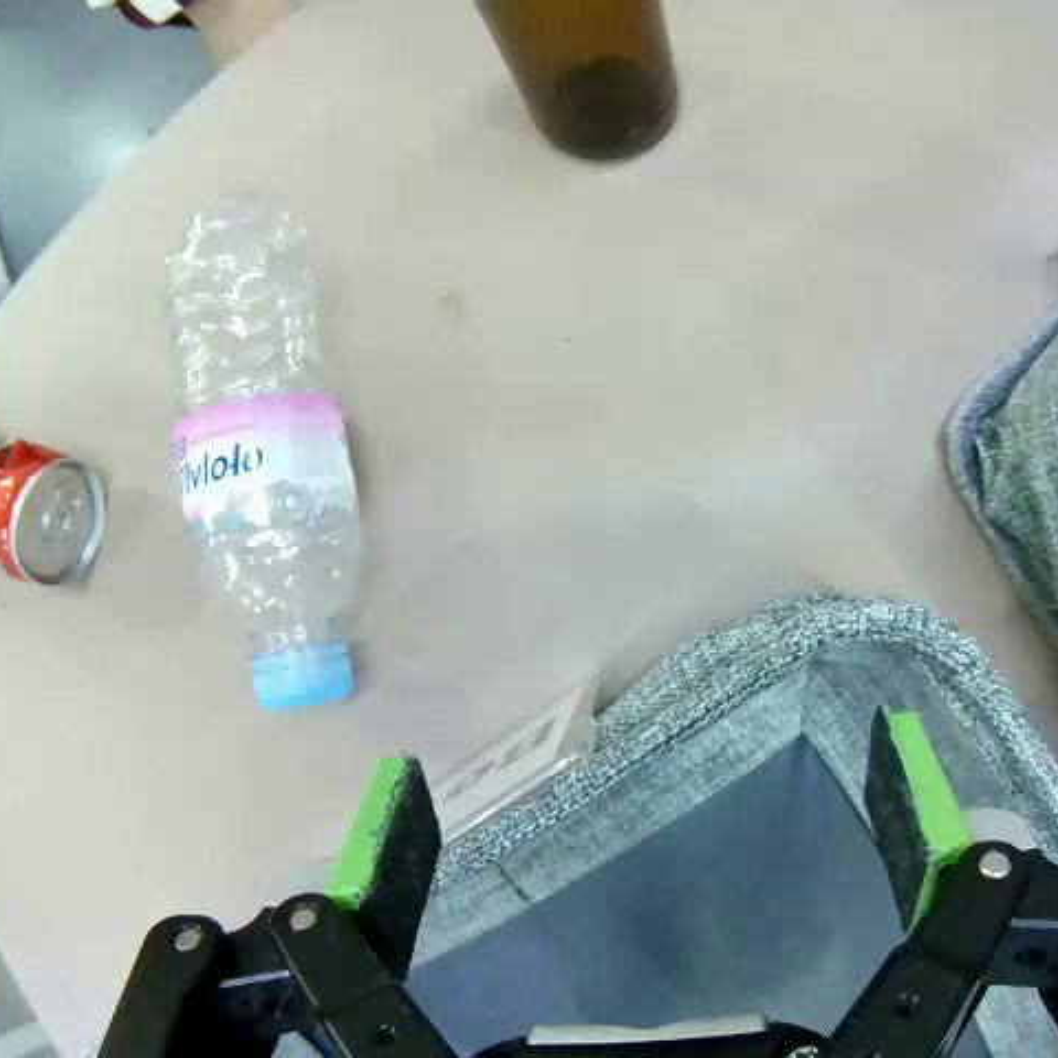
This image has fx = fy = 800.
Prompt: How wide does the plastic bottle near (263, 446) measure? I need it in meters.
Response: That'd be about 0.055 meters.

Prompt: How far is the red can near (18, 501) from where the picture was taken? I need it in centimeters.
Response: Its depth is about 26.4 centimeters.

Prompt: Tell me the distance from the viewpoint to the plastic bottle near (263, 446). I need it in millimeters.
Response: I'd say 228 millimeters.

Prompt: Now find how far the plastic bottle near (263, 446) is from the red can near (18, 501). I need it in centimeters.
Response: Approximately 11.9 centimeters.

